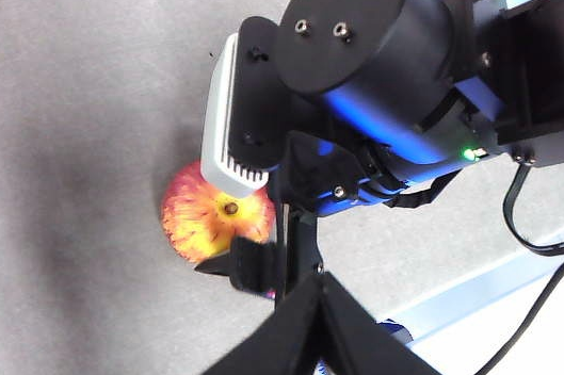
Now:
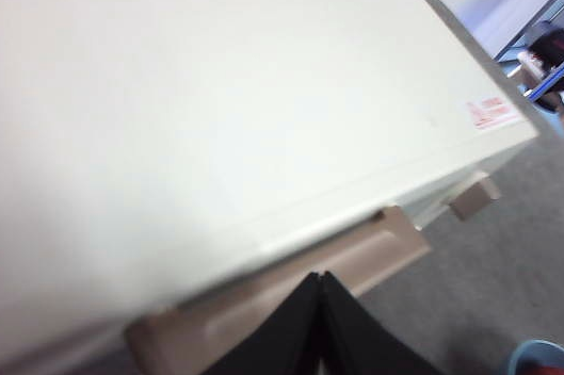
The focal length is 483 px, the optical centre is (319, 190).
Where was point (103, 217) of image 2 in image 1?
out of view
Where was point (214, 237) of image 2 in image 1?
out of view
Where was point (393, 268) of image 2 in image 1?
out of view
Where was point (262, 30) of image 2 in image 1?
out of view
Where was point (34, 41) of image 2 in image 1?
out of view
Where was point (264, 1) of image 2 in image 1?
out of view
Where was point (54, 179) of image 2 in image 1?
out of view
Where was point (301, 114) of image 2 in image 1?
out of view
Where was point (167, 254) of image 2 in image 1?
out of view
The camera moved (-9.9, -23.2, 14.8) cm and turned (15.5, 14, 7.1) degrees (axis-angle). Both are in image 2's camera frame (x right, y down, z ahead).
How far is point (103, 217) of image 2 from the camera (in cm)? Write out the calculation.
Same point in image 1: out of view, so can't triangulate
Estimated depth: about 15.1 cm
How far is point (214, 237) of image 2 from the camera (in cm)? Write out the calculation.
Same point in image 1: out of view, so can't triangulate
Estimated depth: about 16.6 cm
